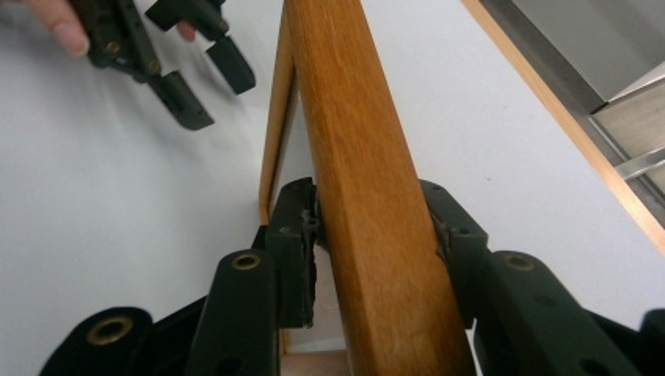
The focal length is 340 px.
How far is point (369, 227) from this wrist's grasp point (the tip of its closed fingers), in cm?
3.7

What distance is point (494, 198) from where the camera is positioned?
0.994ft

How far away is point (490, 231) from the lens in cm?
28.6

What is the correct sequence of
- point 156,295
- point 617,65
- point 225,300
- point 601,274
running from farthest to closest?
point 617,65
point 601,274
point 156,295
point 225,300

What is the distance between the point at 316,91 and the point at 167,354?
0.069 meters

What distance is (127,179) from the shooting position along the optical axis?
0.232 m

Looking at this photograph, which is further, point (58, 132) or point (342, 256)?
point (58, 132)

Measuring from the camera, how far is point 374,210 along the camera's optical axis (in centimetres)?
7.8

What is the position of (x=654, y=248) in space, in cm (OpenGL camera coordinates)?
(31.1, -5.9, -32.6)

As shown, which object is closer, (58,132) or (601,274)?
(58,132)

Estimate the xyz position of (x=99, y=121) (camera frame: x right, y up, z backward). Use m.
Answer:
(-0.167, 0.048, -0.244)

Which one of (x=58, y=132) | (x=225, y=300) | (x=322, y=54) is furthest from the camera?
(x=58, y=132)

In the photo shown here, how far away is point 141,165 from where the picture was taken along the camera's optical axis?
0.239 meters

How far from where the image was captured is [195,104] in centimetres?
21.2

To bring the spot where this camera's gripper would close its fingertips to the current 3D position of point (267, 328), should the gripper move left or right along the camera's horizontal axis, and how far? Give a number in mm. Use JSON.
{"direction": "left", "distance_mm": 19}

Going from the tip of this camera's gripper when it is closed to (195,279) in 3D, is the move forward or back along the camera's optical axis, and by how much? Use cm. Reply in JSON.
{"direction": "forward", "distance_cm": 10.5}

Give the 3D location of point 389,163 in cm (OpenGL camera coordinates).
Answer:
(1.4, 0.6, -8.5)

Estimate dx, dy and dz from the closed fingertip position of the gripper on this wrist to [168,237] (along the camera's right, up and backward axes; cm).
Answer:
(-11.6, -2.6, -11.1)

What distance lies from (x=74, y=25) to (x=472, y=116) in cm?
32.3

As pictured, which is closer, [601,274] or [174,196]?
[174,196]

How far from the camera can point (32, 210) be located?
209 mm

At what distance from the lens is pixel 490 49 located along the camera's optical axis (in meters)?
0.398

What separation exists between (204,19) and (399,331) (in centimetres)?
24.6

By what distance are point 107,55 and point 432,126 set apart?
257 millimetres

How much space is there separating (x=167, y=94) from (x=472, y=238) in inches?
7.91

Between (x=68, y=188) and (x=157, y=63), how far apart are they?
10.4 cm

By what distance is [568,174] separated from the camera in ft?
1.118
